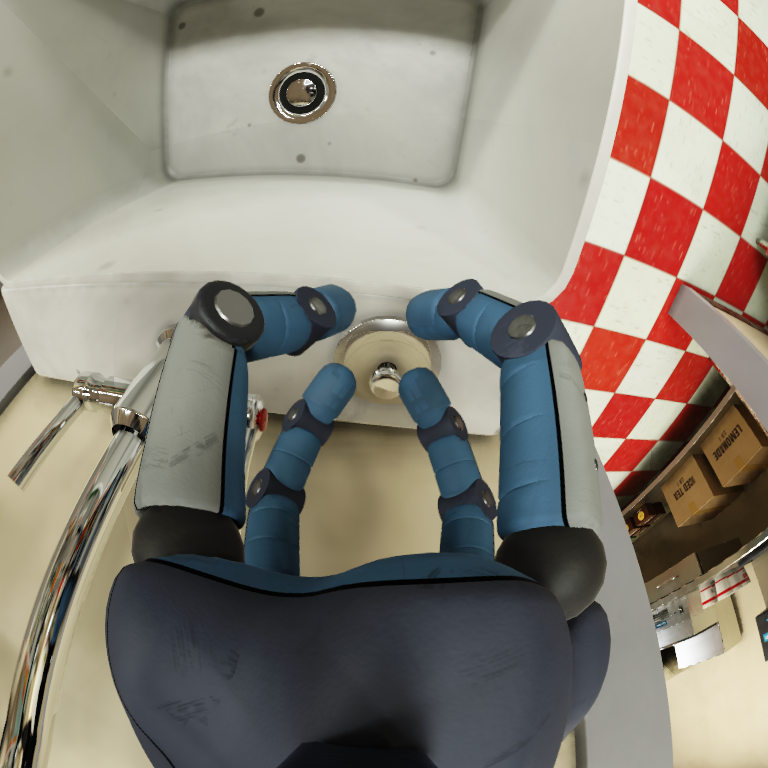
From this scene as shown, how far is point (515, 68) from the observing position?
0.638ft

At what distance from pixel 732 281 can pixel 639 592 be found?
1666 millimetres

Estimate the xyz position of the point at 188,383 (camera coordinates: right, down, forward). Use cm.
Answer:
(-3.4, 0.0, 5.4)

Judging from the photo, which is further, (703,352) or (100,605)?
(703,352)

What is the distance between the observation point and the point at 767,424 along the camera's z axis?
56.0cm

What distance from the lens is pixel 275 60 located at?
28.8 centimetres

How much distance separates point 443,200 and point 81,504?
0.421m

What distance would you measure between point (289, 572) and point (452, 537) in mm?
55

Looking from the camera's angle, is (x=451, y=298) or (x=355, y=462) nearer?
(x=451, y=298)

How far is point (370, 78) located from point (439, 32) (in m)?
0.112

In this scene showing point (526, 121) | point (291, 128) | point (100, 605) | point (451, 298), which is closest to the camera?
point (451, 298)

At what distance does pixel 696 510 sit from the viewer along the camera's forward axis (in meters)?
1.165

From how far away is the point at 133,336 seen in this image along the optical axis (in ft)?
0.683

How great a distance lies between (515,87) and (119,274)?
1.123 ft

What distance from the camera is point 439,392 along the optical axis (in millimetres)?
141

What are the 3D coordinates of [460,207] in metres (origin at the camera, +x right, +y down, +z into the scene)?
(0.082, -0.188, 0.328)

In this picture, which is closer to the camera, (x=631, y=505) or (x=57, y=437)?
(x=57, y=437)

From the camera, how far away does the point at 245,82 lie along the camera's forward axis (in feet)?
1.000

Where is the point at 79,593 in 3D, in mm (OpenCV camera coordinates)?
(-133, 92, 88)

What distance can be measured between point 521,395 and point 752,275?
1917mm

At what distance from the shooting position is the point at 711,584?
97.2 cm

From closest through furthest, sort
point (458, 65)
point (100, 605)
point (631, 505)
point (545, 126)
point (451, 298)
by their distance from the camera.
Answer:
point (451, 298), point (100, 605), point (545, 126), point (458, 65), point (631, 505)

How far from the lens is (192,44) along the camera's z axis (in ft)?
0.823
